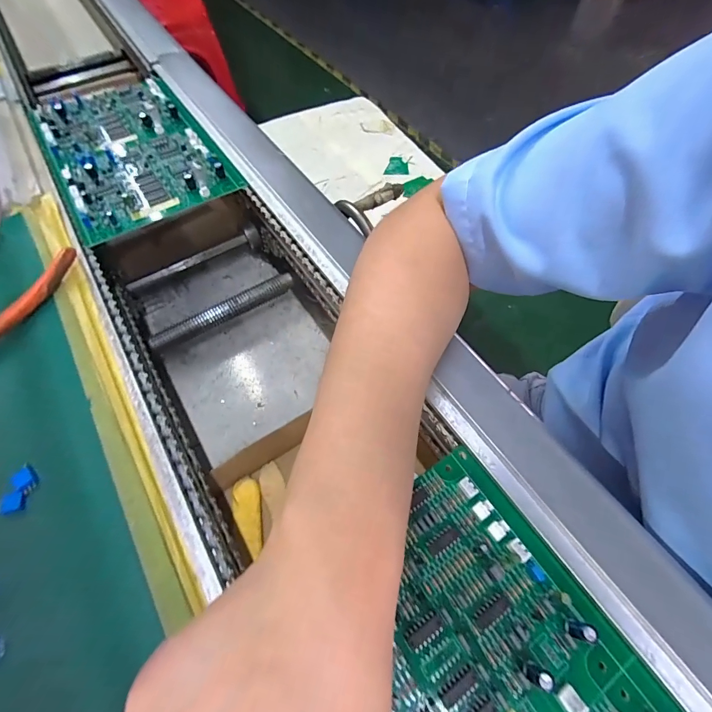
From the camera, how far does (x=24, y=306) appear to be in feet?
0.853

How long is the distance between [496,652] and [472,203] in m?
0.221

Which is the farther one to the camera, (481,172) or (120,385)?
(120,385)

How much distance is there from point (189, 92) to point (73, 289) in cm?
29.7

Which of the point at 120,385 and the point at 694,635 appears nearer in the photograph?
the point at 694,635

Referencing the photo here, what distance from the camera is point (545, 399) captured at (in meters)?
0.370

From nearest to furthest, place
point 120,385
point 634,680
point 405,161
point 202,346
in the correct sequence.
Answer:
point 634,680, point 120,385, point 202,346, point 405,161

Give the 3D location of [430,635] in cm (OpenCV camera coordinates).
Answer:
(3.6, 13.6, 18.3)

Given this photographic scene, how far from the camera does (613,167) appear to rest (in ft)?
0.507

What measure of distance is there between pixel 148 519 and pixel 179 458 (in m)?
0.039

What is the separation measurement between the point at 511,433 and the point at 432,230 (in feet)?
0.418

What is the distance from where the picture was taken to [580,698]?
0.558 feet

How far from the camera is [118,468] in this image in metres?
0.208

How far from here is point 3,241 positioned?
30.8cm

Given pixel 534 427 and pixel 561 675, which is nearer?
pixel 561 675

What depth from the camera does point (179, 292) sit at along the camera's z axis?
428mm

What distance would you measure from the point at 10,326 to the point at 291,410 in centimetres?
21.1

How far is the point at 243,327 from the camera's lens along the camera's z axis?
0.402m

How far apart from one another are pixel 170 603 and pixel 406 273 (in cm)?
19.6

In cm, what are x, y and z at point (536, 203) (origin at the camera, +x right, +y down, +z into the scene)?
(8.5, -7.2, 17.7)

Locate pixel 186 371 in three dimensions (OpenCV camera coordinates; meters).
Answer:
(-0.170, 0.015, 0.377)

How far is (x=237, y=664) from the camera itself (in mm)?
114

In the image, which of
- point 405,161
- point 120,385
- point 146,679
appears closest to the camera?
point 146,679
